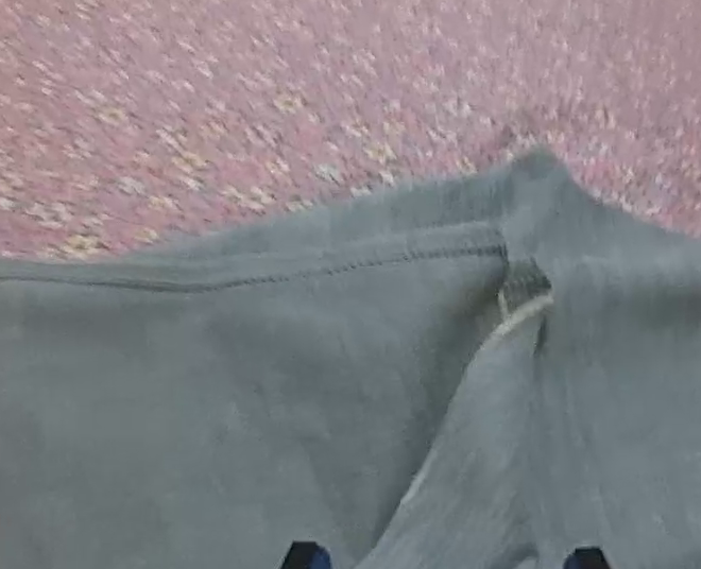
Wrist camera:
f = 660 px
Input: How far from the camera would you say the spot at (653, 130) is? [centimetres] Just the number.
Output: 27.4
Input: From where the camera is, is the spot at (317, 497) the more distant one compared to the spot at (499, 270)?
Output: No
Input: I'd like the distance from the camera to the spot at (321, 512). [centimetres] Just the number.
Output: 15.4
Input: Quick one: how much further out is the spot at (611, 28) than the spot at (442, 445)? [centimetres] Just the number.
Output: 17.1
